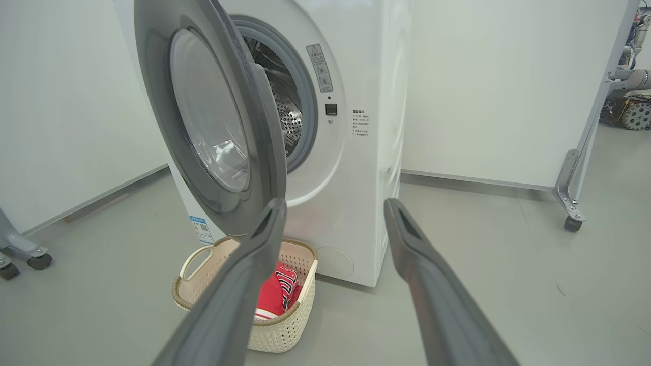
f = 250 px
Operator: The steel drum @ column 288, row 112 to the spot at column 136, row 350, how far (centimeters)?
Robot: 63.1 centimetres
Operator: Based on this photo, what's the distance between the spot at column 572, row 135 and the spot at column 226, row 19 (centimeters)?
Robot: 103.4 centimetres
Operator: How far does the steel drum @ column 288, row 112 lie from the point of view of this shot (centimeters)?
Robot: 51.4 centimetres
